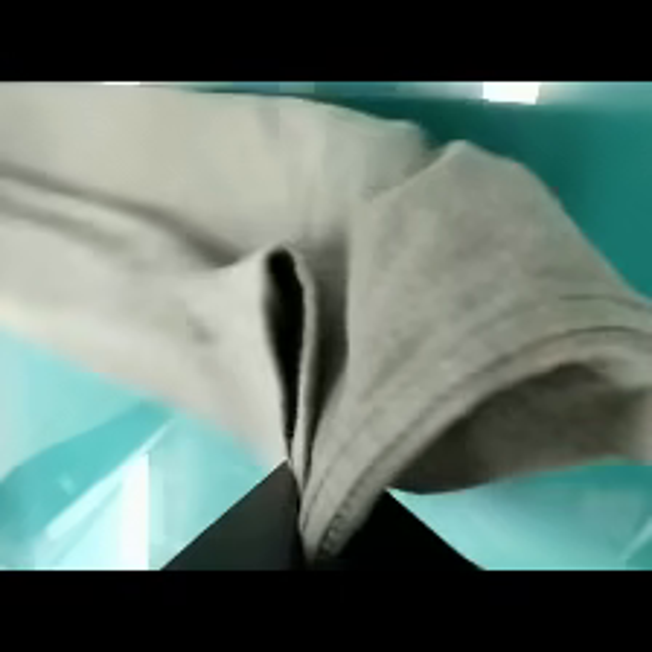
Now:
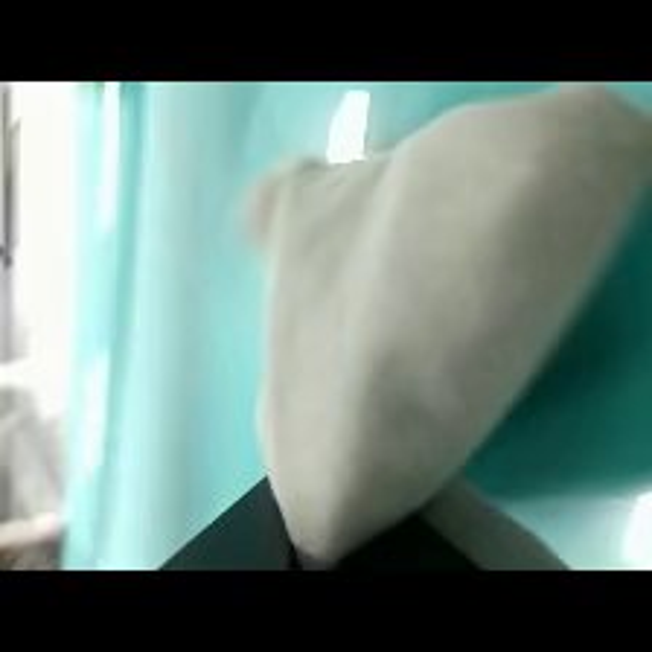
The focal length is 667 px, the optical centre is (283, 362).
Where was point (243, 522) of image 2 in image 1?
on the gripper
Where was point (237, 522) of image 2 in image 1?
on the gripper
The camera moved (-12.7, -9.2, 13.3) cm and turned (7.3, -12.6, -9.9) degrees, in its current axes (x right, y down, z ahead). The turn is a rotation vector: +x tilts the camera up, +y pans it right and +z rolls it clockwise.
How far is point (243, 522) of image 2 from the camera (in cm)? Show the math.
In image 1: it moves with the camera, so can't triangulate
Depth by eye: about 14.6 cm
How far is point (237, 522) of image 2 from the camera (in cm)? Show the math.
In image 1: it moves with the camera, so can't triangulate
Depth by eye: about 14.6 cm
